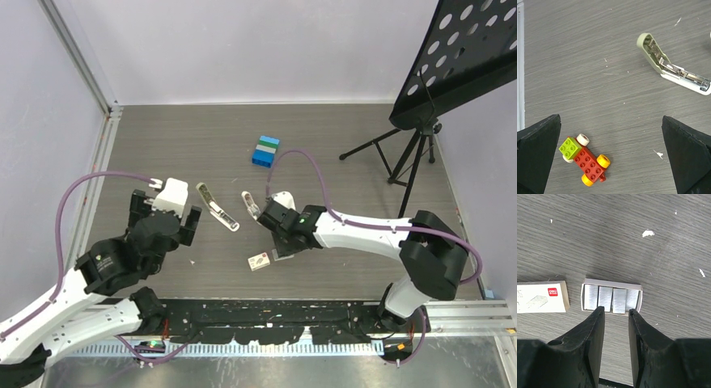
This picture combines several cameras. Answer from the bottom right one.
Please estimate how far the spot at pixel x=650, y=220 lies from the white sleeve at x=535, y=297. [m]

I'd say 0.124 m.

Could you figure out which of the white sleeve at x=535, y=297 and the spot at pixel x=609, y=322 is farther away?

It's the spot at pixel x=609, y=322.

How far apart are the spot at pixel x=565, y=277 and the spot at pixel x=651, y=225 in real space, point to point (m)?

Straight line: 0.093 m.

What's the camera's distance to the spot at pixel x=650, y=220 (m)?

Depth: 0.145 m.

